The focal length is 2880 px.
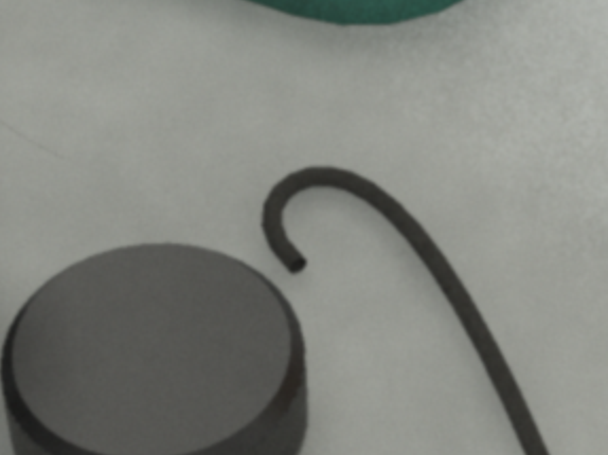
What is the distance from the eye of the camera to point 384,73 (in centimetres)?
91.2

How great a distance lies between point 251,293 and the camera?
80.7 cm

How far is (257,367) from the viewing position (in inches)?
31.05

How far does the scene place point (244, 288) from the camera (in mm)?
808

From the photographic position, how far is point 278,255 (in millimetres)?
857

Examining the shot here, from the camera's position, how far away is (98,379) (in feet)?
2.58
